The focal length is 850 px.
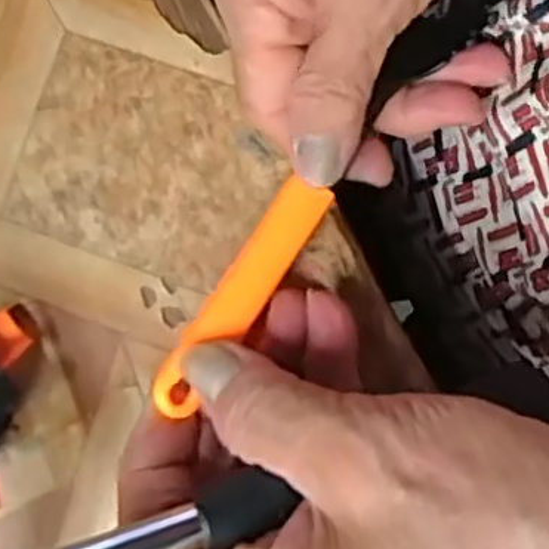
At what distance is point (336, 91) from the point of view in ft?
0.76

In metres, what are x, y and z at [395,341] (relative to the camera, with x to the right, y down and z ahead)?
(0.037, 0.019, 0.261)

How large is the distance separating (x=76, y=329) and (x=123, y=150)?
57 mm

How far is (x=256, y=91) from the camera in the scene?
24.5cm

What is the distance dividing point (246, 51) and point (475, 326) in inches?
6.24

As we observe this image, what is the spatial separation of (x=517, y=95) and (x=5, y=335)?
17.2 centimetres

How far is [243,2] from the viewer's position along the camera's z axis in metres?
0.23

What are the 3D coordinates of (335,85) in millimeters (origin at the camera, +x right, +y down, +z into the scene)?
(17, -53, 232)

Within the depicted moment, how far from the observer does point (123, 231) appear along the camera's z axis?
27.6cm

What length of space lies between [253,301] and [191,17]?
10.1cm

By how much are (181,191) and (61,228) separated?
0.130ft

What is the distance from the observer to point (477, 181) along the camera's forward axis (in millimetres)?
311

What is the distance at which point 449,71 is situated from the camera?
26.5 centimetres

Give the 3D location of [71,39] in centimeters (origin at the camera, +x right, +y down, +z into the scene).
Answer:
(-6.8, -7.9, 28.4)

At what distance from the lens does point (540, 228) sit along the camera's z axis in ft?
0.90

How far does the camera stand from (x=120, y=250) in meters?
0.28

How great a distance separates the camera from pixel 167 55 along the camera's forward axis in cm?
27.9
